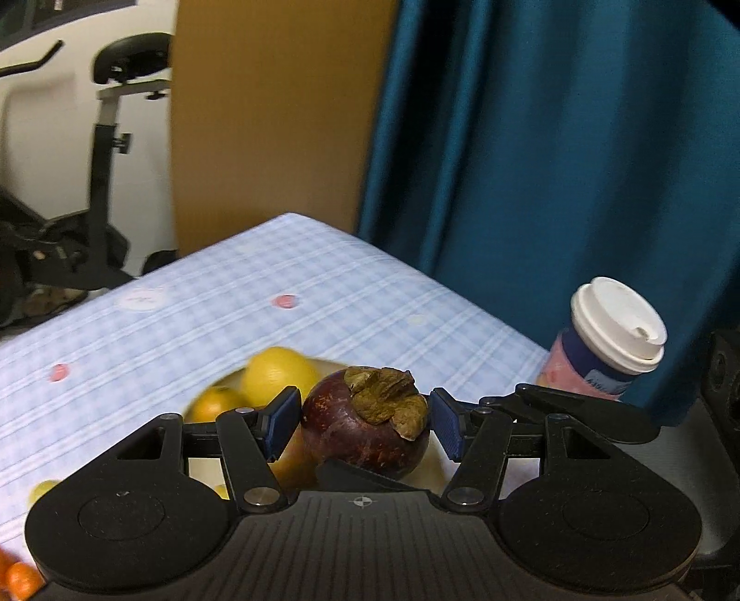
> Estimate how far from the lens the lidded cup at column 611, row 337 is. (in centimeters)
17.1 cm
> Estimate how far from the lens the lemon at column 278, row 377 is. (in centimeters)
20.6 cm
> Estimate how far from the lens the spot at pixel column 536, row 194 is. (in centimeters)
37.2 cm
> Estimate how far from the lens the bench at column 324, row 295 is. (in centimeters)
36.5 cm
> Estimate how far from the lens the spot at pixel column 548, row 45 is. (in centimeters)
27.5 cm
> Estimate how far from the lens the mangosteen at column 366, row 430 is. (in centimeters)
11.3 cm
